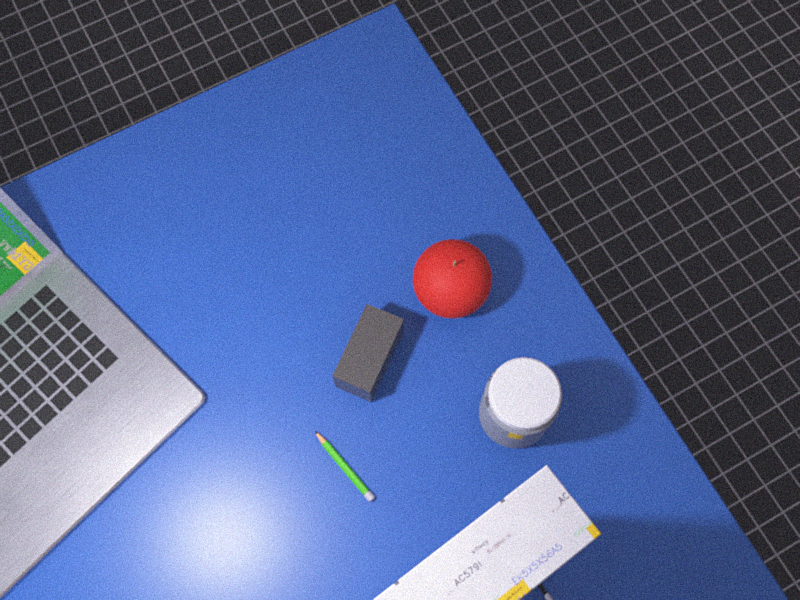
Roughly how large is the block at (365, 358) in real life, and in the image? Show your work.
Physical size ≈ 8.3 cm
Edges: (350, 392), (387, 312)
Size in pixels = √((387 − 350)² + (392 − 312)²) = 88 px
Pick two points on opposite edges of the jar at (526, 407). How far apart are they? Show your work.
Physical size ≈ 6.5 cm
Edges: (489, 379), (549, 425)
Size in pixels = √((549 − 489)² + (425 − 379)²) = 76 px
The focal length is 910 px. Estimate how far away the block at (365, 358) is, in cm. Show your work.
Distance = focal length × physical size ÷ size in pixels = 910 × 8.3 ÷ 88 = 85.8 cm
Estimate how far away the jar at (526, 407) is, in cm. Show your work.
Distance = focal length × physical size ÷ size in pixels = 910 × 6.5 ÷ 76 = 77.8 cm
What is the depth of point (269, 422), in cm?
88.5
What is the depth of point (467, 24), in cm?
185.7
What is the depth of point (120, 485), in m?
0.86
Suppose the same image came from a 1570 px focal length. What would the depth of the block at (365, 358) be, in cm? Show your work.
Distance = focal length × physical size ÷ size in pixels = 1570 × 8.3 ÷ 88 = 148.1 cm
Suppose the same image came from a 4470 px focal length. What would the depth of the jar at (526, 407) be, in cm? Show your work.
Distance = focal length × physical size ÷ size in pixels = 4470 × 6.5 ÷ 76 = 382.3 cm
